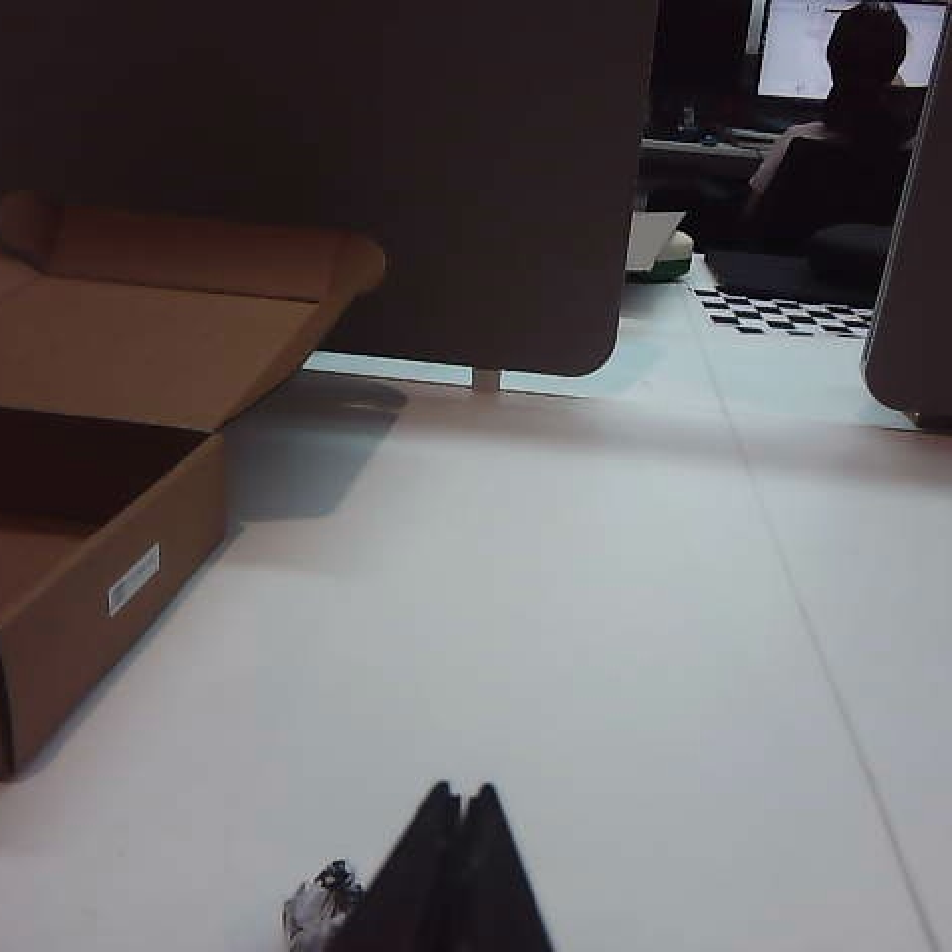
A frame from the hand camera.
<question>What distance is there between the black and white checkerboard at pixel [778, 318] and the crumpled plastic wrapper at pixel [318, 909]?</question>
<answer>Best guess: 0.925 m.</answer>
